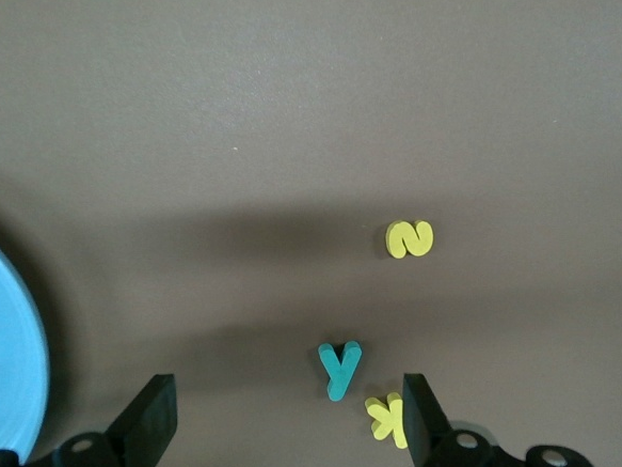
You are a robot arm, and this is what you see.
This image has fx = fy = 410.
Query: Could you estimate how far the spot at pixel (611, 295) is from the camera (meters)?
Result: The camera is 0.248 meters from the spot at pixel (611, 295).
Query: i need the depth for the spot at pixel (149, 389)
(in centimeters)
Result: I'd say 13.7 centimeters.
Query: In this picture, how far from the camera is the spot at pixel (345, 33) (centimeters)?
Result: I'd say 20.7 centimeters.
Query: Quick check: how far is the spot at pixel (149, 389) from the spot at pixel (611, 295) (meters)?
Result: Around 0.262 meters.
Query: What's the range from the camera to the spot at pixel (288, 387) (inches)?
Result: Maybe 9.4 inches.
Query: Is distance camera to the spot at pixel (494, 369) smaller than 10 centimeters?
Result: no
